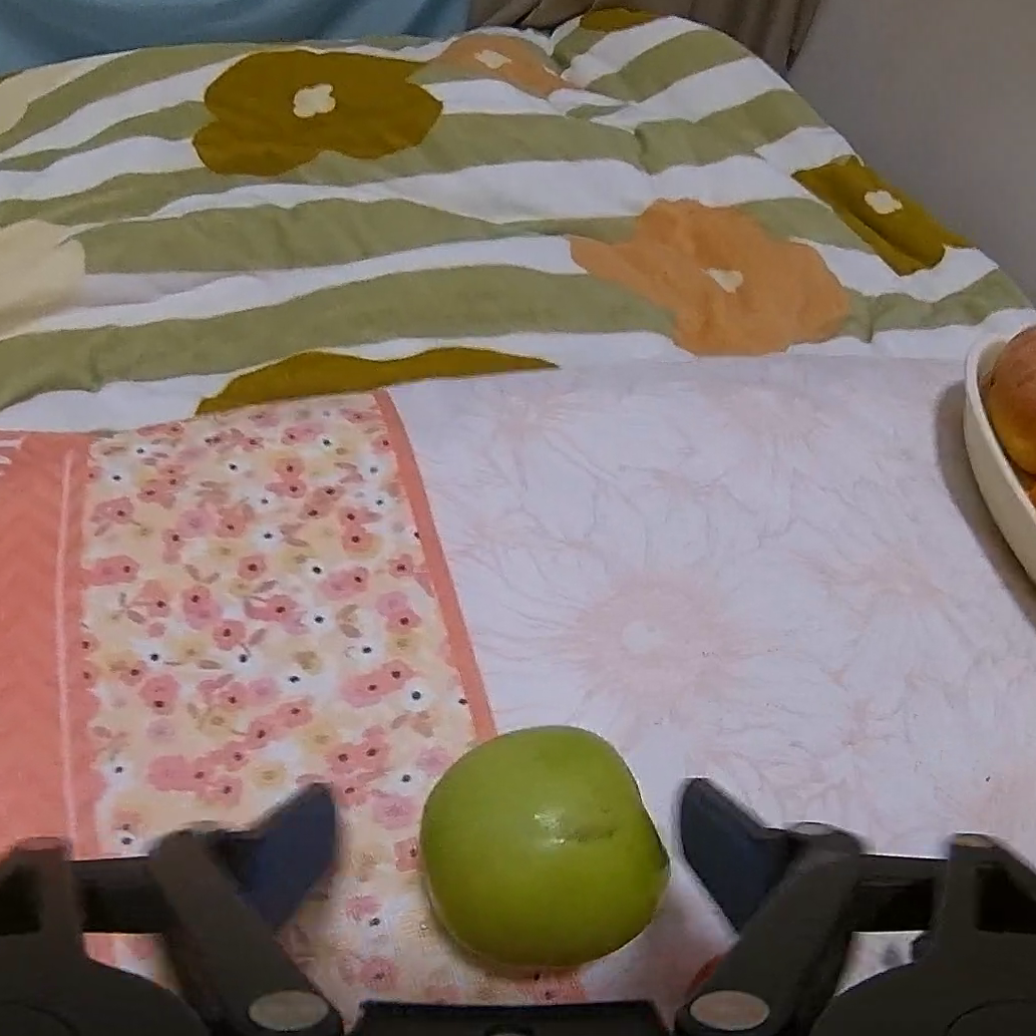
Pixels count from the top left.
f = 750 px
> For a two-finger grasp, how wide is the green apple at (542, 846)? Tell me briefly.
4.6 centimetres wide.
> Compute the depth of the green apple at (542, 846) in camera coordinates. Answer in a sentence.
It's 13.6 centimetres away.
